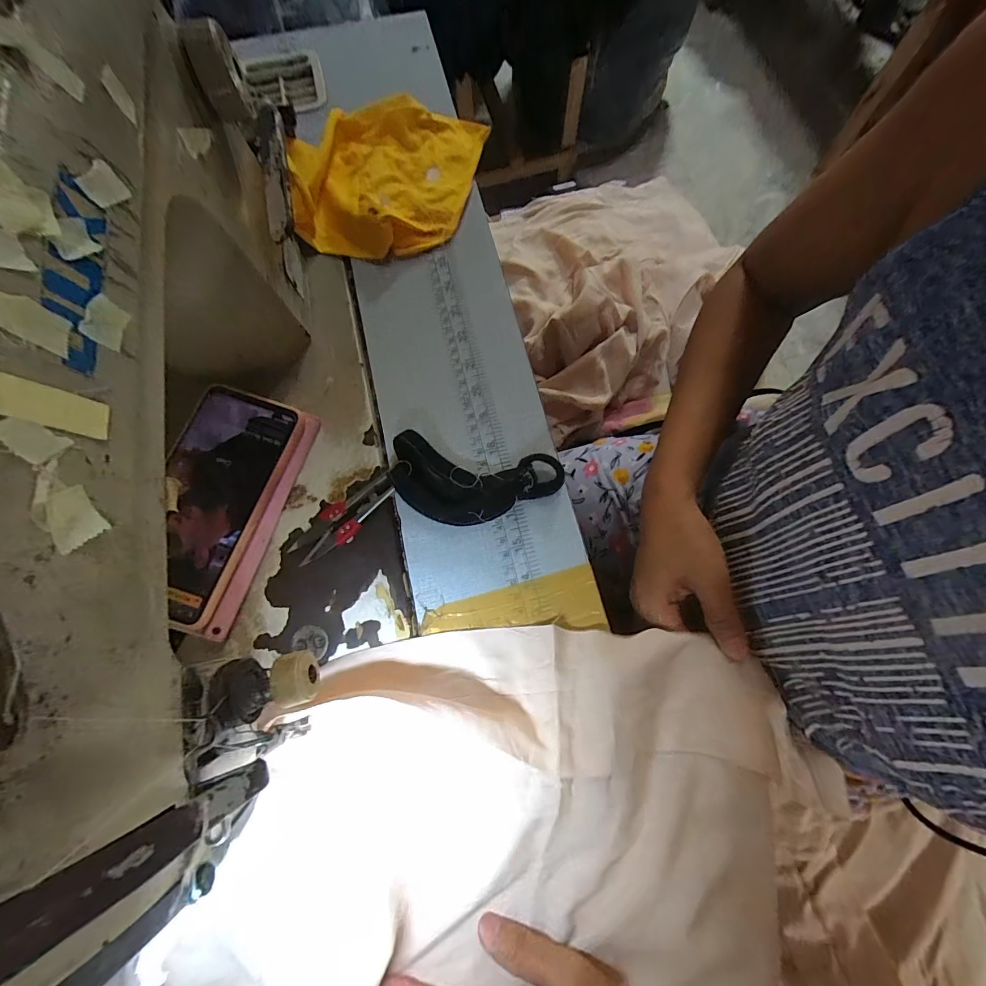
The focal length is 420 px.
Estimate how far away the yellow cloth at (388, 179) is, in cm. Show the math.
Edge pixels: (286, 157), (481, 157)
Physical span ≈ 17.4 cm
Span in pixels = 481 − 286 = 195 px
Depth = focal length × physical span ÷ span in pixels = 420 × 17.4 ÷ 195 = 37.5 cm
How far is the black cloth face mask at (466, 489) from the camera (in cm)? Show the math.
Edge pixels: (393, 452), (564, 483)
Physical span ≈ 12.3 cm
Span in pixels = √((564 − 393)² + (483 − 452)²) = 174 px
Depth = focal length × physical span ÷ span in pixels = 420 × 12.3 ÷ 174 = 29.7 cm
